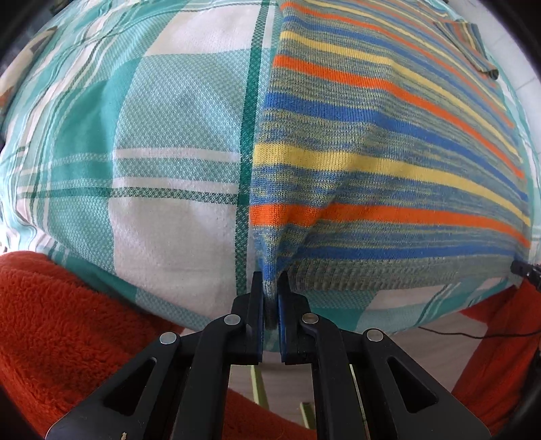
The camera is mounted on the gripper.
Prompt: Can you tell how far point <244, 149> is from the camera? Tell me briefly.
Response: Maybe 100 mm.

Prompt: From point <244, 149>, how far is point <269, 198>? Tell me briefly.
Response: 29 mm

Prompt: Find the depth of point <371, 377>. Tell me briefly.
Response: Estimated at 43 mm.

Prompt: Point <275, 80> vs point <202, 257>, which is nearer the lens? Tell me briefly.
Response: Should be point <275, 80>.

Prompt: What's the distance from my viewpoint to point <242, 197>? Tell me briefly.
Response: Looks like 103 mm.

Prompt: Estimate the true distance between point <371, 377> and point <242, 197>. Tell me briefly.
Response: They're about 94 mm apart.

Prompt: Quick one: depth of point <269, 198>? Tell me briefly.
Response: Close to 94 mm.

